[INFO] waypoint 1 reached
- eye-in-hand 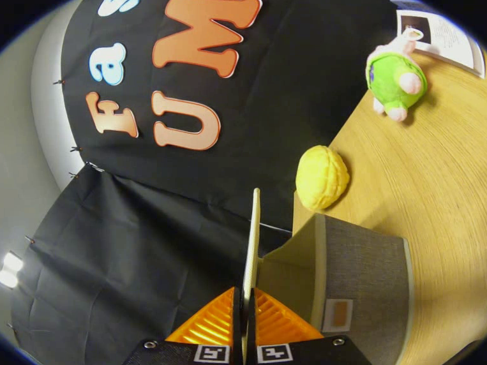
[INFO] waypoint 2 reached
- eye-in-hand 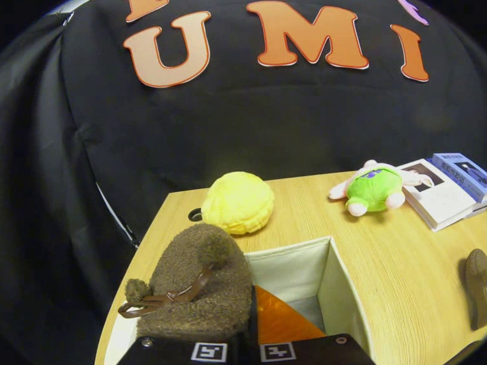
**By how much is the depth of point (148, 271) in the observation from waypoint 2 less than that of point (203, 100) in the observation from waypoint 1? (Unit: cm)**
28.7 cm

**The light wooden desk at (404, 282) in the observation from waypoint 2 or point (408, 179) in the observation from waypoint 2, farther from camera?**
point (408, 179) in the observation from waypoint 2

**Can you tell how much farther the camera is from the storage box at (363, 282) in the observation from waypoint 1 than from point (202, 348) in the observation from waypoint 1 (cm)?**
10.3 cm

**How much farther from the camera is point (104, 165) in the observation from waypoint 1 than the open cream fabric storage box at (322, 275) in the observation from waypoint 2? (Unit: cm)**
90.1 cm

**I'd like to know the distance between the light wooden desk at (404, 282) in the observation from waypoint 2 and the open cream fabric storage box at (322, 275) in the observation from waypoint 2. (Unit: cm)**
19.4 cm

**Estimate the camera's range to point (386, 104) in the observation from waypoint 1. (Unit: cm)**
30.1 cm

